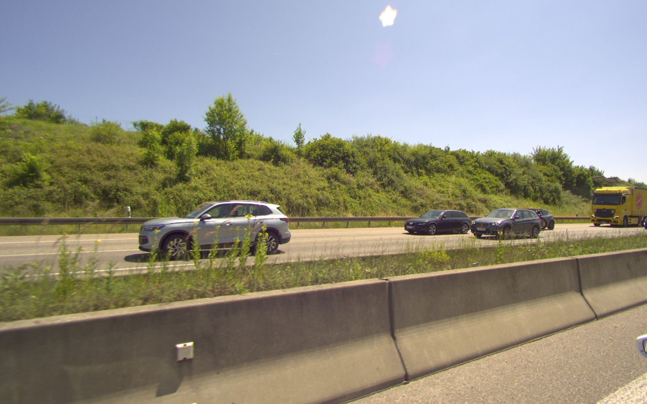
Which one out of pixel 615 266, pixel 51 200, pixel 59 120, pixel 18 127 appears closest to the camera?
pixel 615 266

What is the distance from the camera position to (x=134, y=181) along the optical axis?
73.3 ft

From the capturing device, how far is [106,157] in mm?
23224

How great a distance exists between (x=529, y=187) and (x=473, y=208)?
676 inches

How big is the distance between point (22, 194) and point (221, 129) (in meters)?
17.0

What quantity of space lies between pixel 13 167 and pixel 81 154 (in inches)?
143

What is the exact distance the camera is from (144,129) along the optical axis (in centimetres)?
2942

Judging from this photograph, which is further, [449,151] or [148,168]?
[449,151]

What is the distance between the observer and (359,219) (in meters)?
25.8

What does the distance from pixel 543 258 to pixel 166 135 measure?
96.8ft

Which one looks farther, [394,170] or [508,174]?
[508,174]

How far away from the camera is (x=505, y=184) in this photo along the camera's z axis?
47896mm

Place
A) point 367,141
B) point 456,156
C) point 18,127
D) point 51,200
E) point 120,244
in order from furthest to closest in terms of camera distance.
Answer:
1. point 456,156
2. point 367,141
3. point 18,127
4. point 51,200
5. point 120,244

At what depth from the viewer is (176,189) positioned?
73.6 feet

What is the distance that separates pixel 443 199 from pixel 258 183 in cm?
2076

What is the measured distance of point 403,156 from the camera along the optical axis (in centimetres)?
4101

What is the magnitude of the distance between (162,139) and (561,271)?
29421 mm

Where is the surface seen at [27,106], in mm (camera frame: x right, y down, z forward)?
(-26143, -8069, 29994)

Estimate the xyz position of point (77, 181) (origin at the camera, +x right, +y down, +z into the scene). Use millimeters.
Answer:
(-15032, -1185, 20724)

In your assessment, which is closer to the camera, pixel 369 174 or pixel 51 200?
pixel 51 200

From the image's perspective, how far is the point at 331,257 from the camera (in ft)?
15.5

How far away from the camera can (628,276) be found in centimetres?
570

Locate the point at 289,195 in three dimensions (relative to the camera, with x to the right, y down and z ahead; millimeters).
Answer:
(-2623, -438, 26161)
